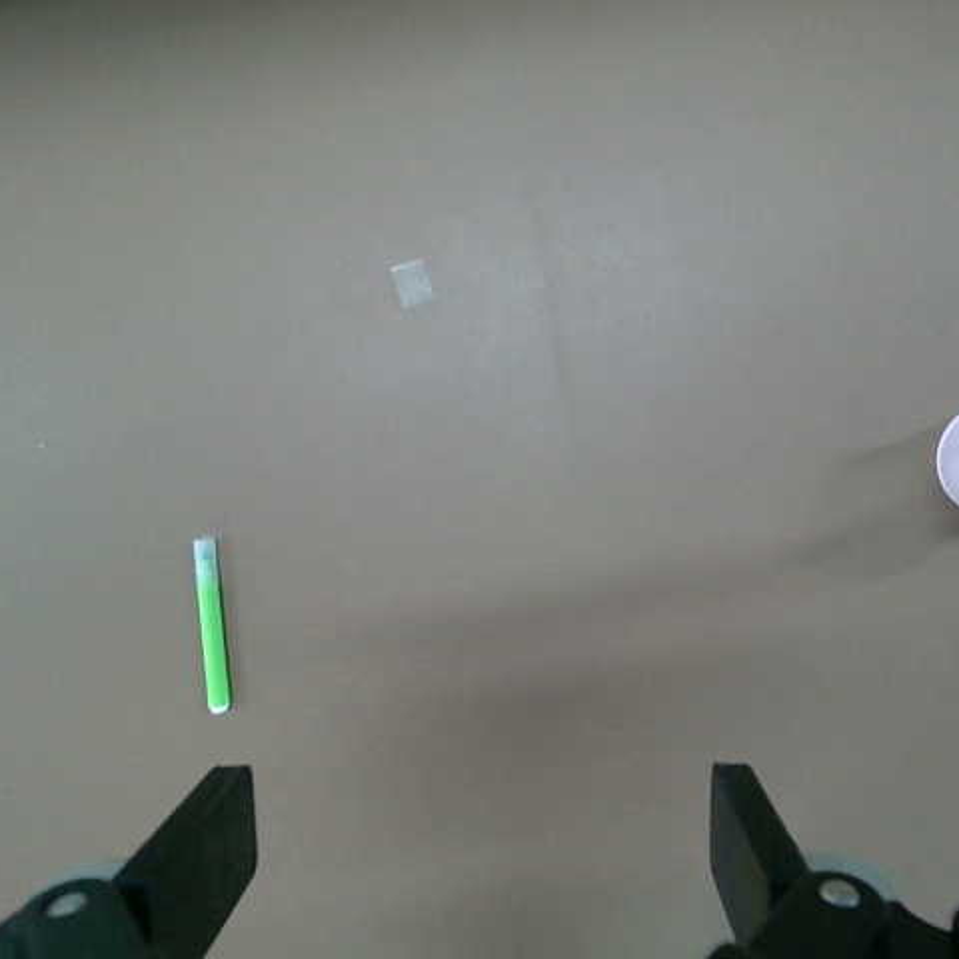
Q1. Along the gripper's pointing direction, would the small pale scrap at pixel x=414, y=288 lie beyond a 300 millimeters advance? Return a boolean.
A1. true

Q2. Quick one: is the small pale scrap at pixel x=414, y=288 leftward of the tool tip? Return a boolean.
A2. true

